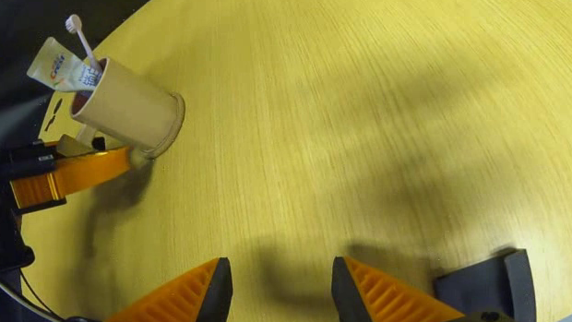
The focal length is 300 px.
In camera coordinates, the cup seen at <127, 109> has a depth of 264 millimeters.
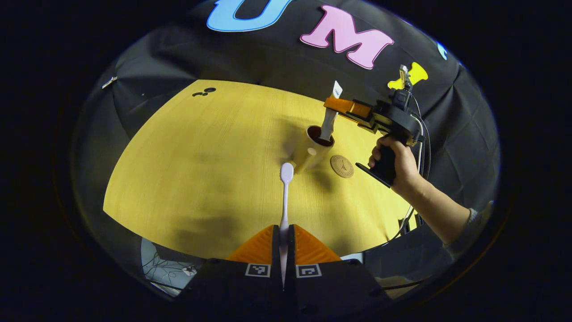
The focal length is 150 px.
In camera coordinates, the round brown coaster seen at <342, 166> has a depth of 433 millimeters.
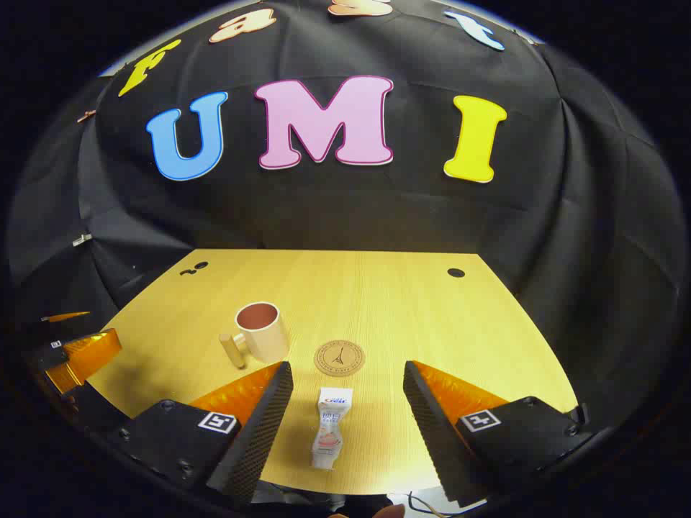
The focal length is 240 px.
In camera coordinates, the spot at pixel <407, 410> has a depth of 252 millimeters.
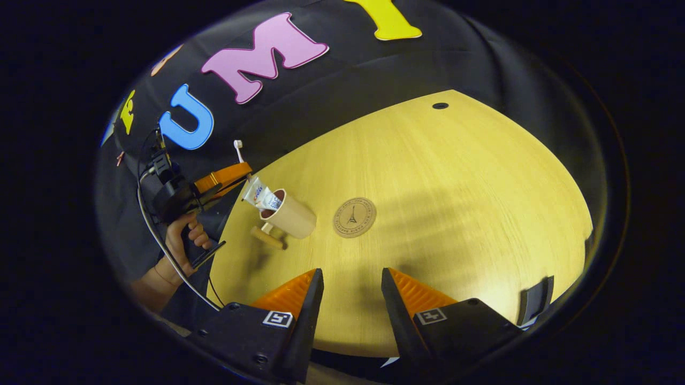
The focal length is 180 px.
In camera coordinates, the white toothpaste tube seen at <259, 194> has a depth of 273 millimeters.
